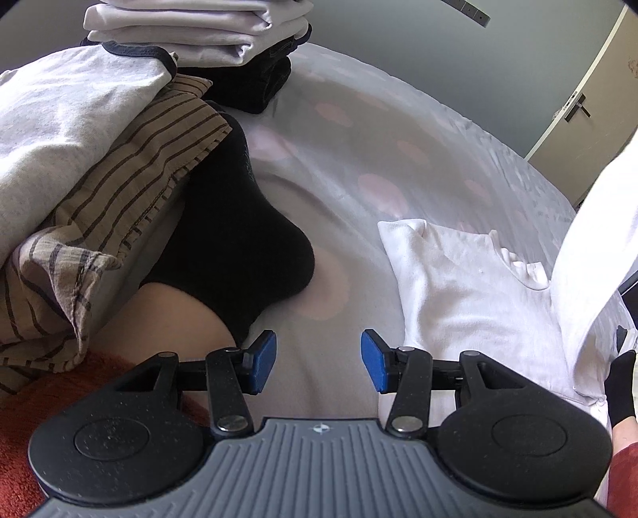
Question: The spot at 489,129 is how far from the camera?
Answer: ~162.5 centimetres

Question: How far from the camera would you say the spot at 152,156 is?
Answer: ~15.7 centimetres

Question: Point to the striped cloth. If it isn't there, say "skip".
Answer: 120,167

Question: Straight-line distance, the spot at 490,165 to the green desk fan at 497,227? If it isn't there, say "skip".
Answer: skip

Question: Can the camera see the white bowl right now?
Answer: No

Question: Locate a white garment with one point. If it isn't there, say "skip".
Answer: 471,291

